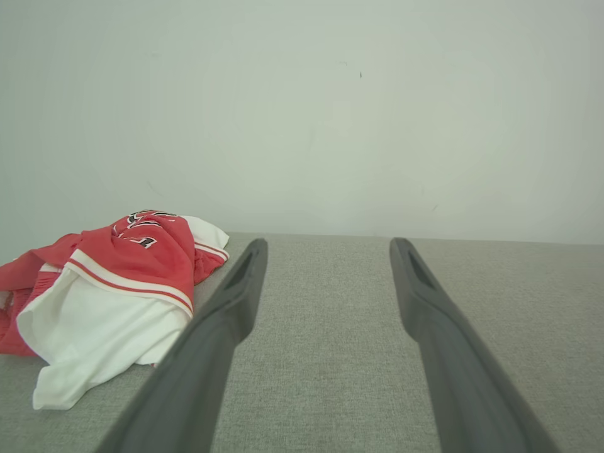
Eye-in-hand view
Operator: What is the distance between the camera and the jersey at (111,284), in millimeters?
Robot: Maybe 274 mm.
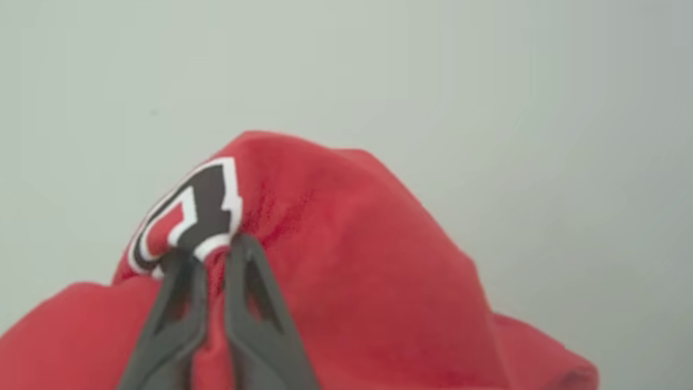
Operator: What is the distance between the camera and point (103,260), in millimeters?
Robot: Maybe 443 mm.
